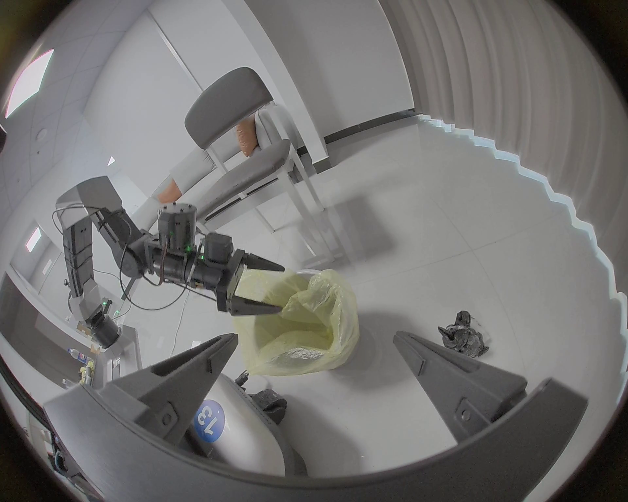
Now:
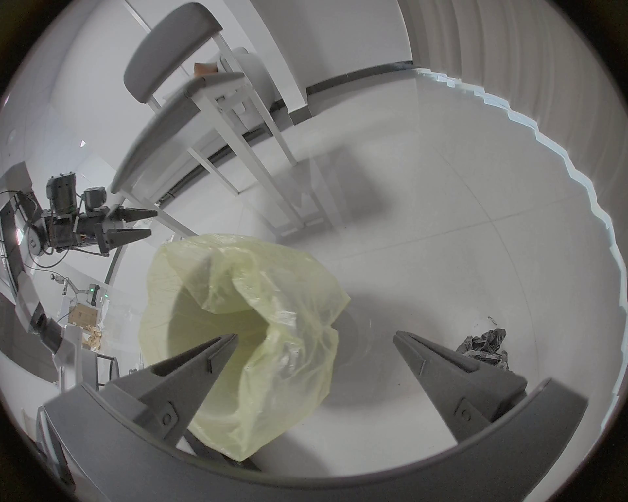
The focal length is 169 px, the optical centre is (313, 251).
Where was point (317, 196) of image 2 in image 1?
[340, 237]
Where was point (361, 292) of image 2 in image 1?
[374, 305]
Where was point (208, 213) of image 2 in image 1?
[243, 243]
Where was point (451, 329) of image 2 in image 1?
[438, 327]
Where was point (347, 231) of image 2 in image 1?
[364, 263]
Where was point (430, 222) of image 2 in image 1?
[422, 256]
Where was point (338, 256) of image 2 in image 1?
[357, 280]
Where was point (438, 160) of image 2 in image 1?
[431, 209]
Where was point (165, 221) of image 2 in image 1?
hidden
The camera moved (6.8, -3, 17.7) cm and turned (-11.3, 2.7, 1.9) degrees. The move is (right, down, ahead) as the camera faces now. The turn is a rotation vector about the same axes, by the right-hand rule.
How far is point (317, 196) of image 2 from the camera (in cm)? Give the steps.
Match in image 1: (340, 237)
Lens distortion: small
With the camera's turn undone = (340, 237) rotated by (11.3, -2.7, -1.9) degrees = (332, 202)
Parallax in x = 332 - 317 = 15 px
Pixels from centre = 332 - 313 = 19 px
Depth = (focal length × move right - pixels from centre × move ahead) / parallax = (169 × 6.8 - 19 × 17.7) / 15 = (1149.2 - 336.3) / 15 = 812.9 / 15 = 54.2 cm
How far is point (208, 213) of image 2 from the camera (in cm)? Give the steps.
Match in image 1: (243, 243)
Lens distortion: too large to triangulate
Depth by eye ≈ 84.7 cm
